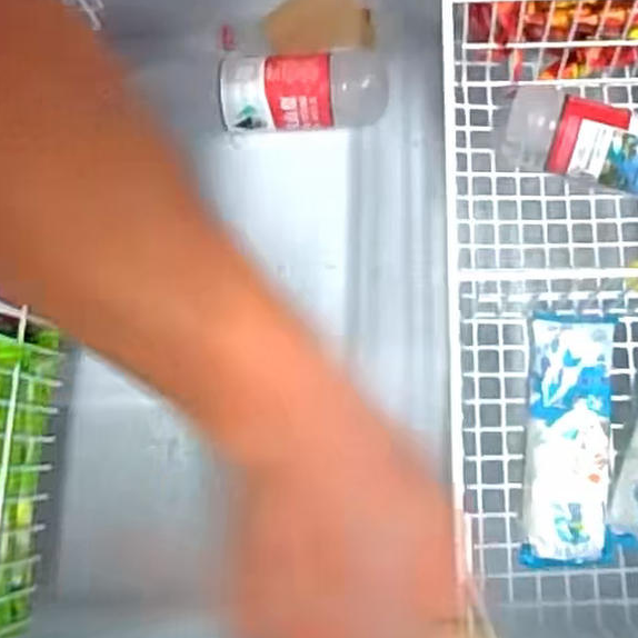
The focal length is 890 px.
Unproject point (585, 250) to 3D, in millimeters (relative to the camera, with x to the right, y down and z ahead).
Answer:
(214, -54, 694)

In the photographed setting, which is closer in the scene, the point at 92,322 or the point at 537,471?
the point at 92,322

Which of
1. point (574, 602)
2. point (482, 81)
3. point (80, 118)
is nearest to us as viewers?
point (80, 118)

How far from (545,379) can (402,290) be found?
1.187 ft

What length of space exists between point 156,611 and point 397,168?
0.524 meters

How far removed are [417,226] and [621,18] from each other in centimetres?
44.4

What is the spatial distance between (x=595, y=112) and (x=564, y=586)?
34.3 cm

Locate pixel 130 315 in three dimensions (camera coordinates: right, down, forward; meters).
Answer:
(-0.068, -0.003, 0.340)

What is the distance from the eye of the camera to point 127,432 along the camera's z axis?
0.994 m

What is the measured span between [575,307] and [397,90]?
467 millimetres

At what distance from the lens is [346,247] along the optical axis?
40.54 inches

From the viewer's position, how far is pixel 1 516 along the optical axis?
2.093ft

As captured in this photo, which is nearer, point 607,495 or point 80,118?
point 80,118

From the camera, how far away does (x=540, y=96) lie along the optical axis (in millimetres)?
652

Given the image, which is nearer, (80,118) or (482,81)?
(80,118)

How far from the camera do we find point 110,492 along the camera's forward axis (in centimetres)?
97.8

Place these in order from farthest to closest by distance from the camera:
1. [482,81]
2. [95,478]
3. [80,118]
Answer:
[95,478], [482,81], [80,118]

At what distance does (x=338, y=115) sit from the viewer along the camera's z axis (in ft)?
3.240

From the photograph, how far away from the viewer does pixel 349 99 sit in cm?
98.8

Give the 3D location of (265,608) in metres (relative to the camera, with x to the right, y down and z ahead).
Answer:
(-0.019, 0.111, 0.379)

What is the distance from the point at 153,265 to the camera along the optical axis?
0.342m

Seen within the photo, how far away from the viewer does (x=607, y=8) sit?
58.3 cm

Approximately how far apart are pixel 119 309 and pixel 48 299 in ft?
0.079
